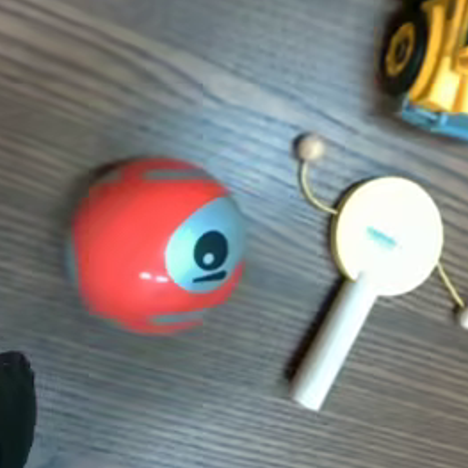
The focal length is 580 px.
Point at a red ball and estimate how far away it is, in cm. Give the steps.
Position in the image: (157, 223)
Opposite edges: (158, 159), (158, 333)
Size in the image = 333 - 159 = 174 px
Real size ≈ 5.6 cm
Depth = focal length × real size / size in the image = 580 × 5.6 / 174 = 18.7 cm
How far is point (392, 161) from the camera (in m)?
0.26
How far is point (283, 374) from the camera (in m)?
0.25
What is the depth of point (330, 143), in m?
0.25
